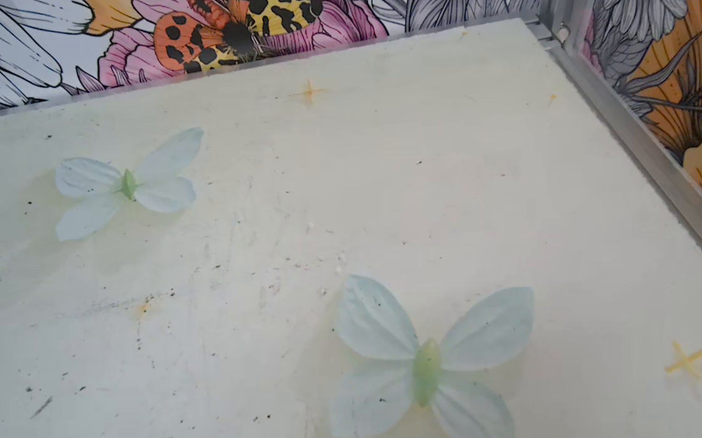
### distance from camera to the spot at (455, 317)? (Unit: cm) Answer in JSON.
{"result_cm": 21.2}

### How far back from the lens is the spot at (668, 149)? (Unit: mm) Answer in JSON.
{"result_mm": 316}

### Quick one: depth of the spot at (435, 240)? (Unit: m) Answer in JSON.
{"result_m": 0.245}

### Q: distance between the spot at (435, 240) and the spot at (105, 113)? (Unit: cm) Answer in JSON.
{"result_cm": 29.0}

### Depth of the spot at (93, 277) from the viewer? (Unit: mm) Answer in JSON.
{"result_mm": 271}

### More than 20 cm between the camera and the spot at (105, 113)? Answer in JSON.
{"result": true}

